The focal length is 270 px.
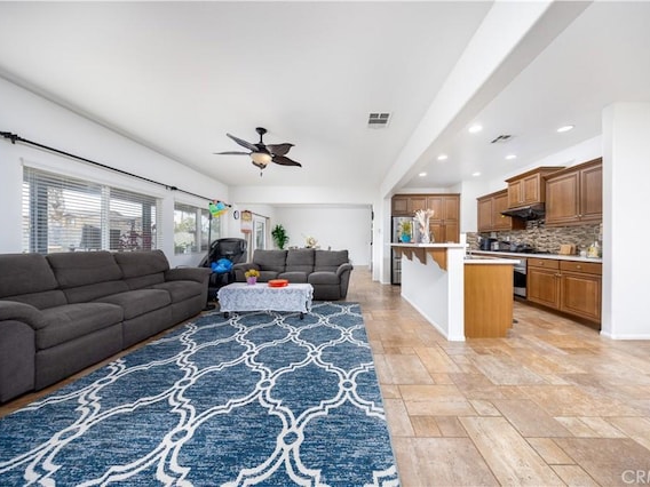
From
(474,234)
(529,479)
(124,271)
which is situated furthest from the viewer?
(474,234)

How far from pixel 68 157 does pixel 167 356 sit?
2.56m

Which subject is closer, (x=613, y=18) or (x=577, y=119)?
(x=613, y=18)

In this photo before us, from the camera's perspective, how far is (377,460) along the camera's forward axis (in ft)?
4.27

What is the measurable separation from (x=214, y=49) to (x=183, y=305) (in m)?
2.89

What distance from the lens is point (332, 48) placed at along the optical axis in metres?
2.08

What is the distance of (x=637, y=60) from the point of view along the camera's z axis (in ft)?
6.90

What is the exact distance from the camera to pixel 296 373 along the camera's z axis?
7.26 ft

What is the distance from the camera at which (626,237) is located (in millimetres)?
2797

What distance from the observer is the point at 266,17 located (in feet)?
6.02

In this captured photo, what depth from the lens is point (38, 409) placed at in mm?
1801

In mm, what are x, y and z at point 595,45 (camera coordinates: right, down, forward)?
(1997, -1460, 1922)

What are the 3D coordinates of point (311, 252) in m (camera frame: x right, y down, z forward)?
(-0.26, 0.19, 5.96)

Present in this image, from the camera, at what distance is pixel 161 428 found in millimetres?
1580

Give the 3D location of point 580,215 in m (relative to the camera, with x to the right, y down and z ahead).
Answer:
(3.50, -0.38, 3.58)

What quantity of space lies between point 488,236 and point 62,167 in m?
7.42

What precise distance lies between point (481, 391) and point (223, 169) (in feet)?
18.4

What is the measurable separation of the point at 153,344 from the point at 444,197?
20.7 feet

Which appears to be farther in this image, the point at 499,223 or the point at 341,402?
the point at 499,223

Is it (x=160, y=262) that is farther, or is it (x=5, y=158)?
(x=160, y=262)

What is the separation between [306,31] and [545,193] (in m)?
4.39

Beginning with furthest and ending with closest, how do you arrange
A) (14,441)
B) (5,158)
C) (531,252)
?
(531,252), (5,158), (14,441)

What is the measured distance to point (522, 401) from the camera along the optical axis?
1742 mm
